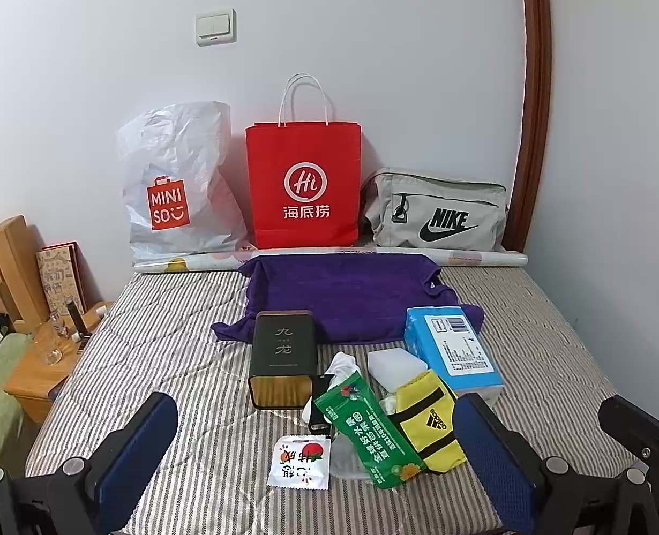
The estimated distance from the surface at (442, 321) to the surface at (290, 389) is 227 millimetres.
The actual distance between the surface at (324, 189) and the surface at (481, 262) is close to 384 millimetres.
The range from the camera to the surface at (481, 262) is 692 millimetres.
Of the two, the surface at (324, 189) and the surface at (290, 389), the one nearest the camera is the surface at (290, 389).
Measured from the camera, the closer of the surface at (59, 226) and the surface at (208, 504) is the surface at (208, 504).
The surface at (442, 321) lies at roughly 433 millimetres from the camera.
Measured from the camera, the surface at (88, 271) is 788 millimetres away.
